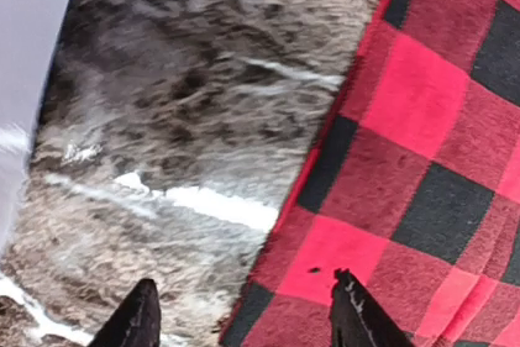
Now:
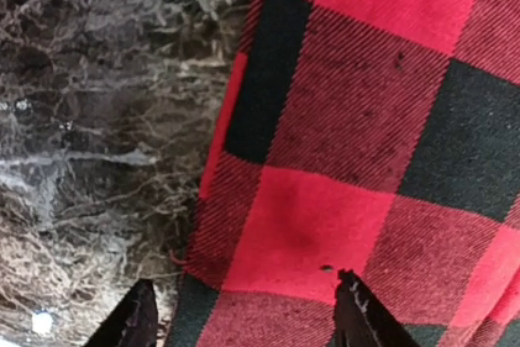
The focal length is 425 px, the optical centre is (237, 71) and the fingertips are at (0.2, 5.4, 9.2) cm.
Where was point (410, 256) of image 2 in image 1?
[393, 281]
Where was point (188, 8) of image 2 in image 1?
[289, 117]
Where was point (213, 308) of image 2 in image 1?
[266, 307]
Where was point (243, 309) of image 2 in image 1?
[284, 309]
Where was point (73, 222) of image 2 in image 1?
[180, 243]
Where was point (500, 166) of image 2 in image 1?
[455, 228]
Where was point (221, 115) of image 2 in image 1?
[297, 182]
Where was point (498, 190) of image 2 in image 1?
[452, 243]
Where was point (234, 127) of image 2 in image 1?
[303, 190]
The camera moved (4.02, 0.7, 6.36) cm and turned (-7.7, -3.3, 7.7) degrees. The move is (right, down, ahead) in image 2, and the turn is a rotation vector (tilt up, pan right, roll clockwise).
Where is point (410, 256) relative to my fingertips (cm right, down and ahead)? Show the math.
In image 1: (393, 281)
Lens distortion: too large to triangulate
Depth: about 10.8 cm
Right of the camera: about 5.0 cm
Down from the camera: about 5.3 cm
Offset = (right, down, depth) - fingertips = (5.0, 5.3, 10.8) - (0.2, 5.4, 9.2) = (4.8, -0.1, 1.6) cm
If I closed now, would that point be between the fingertips? maybe
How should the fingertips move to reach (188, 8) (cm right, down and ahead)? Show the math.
In image 1: (289, 117)
Lens distortion: small
Corrected for the turn = (289, 117) rotated by (7.7, 3.3, -7.7) degrees = (316, 51)
Shift in x = 316 - 188 = 128 px
Pixels from centre = 316 - 237 = 79 px
Depth = (focal length * move right - pixels from centre * move ahead) / shift = (425 * 4.02 - 79 * 6.36) / 128 = (1708.5 - 502.44) / 128 = 1206.06 / 128 = 9.4 cm
Right of the camera = (x - centre x) * depth / focal length = (188 - 237) * 9.4 / 425 = -1.1 cm
Down from the camera = (y - centre y) * depth / focal length = (8 - 71) * 9.4 / 425 = -1.4 cm
Offset = (right, down, depth) - fingertips = (-1.1, -1.4, 9.4) - (0.2, 5.4, 9.2) = (-1.3, -6.8, 0.2) cm
If I closed now, would that point be between the fingertips? no
